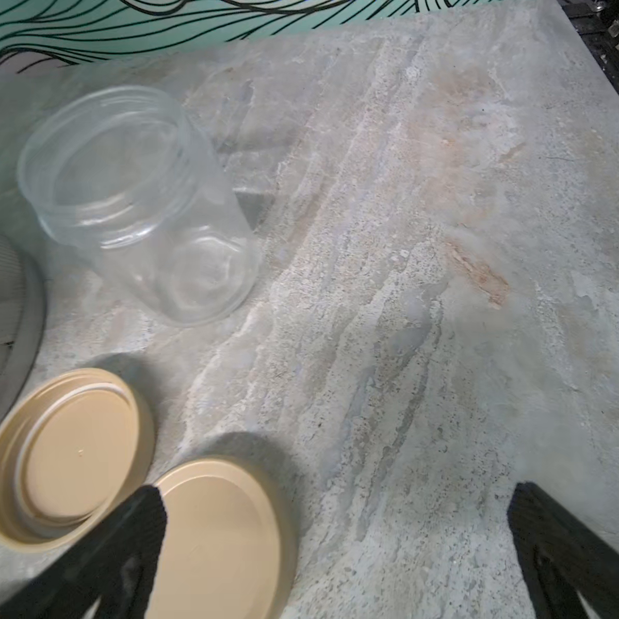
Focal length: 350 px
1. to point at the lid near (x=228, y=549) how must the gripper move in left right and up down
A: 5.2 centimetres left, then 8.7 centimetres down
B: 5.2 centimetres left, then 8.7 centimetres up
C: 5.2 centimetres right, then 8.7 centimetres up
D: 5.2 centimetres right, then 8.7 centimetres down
A: 5.2 centimetres left, then 8.7 centimetres down
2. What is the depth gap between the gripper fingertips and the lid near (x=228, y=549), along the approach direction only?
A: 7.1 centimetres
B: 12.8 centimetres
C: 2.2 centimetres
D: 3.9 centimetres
D: 3.9 centimetres
